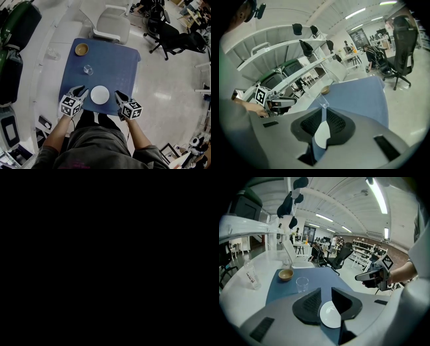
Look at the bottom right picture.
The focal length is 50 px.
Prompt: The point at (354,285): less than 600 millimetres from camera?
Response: no

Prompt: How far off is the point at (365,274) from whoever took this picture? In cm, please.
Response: approx. 17.6 centimetres

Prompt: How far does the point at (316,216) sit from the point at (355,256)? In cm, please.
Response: approx. 469.4 centimetres

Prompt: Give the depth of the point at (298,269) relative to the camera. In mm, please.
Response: approx. 483 millimetres

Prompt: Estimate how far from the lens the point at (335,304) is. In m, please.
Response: approx. 0.084 metres

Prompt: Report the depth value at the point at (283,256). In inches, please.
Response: approx. 27.9 inches

